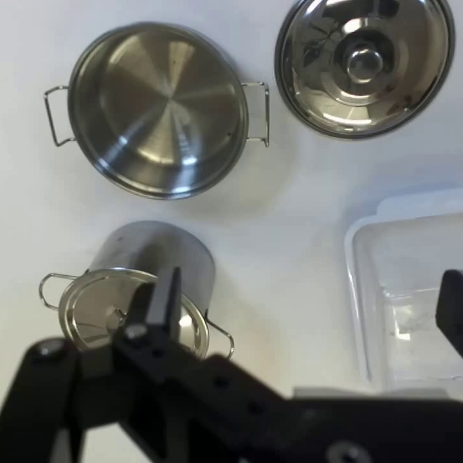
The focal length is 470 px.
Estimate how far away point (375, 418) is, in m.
0.09
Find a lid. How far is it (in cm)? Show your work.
Location: (363, 49)
Endpoints: (275, 69), (447, 69)
Span in pixels = 447 - 275 = 172 px
True span ~ 9.3 cm
Distance from the camera = focal length * true span / span in pixels = 470 * 9.3 / 172 = 25.4 cm
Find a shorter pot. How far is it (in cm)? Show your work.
Location: (157, 100)
Endpoints: (81, 54), (232, 168)
Span in pixels = sqrt((232 - 81)**2 + (168 - 54)**2) = 189 px
True span ~ 10.3 cm
Distance from the camera = focal length * true span / span in pixels = 470 * 10.3 / 189 = 25.6 cm
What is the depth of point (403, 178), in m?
0.29
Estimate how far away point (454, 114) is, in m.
0.27
